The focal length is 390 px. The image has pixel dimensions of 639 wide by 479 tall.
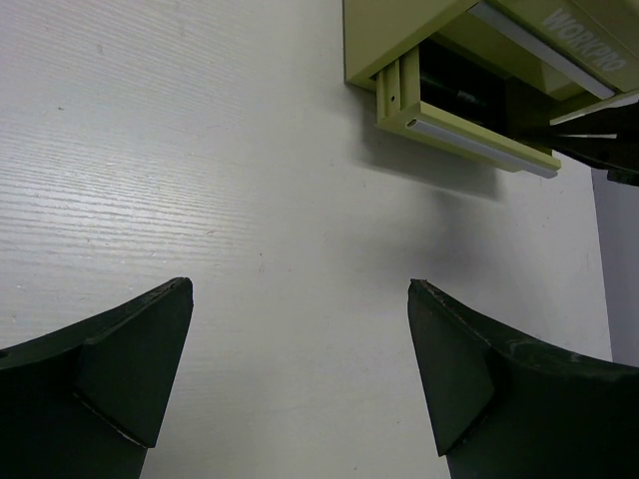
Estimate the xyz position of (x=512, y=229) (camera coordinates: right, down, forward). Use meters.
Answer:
(0.268, -0.019, 0.521)

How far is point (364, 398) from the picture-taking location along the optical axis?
1.146 ft

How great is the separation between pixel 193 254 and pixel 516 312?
0.419 metres

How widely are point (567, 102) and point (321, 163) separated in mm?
312

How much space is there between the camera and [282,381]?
0.306 m

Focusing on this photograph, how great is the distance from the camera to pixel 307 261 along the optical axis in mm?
333

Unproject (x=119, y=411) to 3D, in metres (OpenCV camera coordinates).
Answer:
(-0.047, 0.041, 0.095)

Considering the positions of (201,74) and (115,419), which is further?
(201,74)

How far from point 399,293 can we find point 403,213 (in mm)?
84

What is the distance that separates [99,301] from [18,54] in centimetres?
15.9

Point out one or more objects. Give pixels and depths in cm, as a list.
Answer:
- box [399,30]: 32.3 cm

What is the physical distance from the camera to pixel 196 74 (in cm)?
30.0

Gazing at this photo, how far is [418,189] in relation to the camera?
42.5cm

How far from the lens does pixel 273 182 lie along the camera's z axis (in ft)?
1.067

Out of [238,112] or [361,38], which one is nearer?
[238,112]

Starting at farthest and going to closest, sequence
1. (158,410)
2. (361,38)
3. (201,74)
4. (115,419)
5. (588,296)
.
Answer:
(588,296) → (361,38) → (201,74) → (158,410) → (115,419)

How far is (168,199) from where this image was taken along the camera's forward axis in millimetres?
276

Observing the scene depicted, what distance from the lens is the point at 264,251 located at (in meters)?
0.312
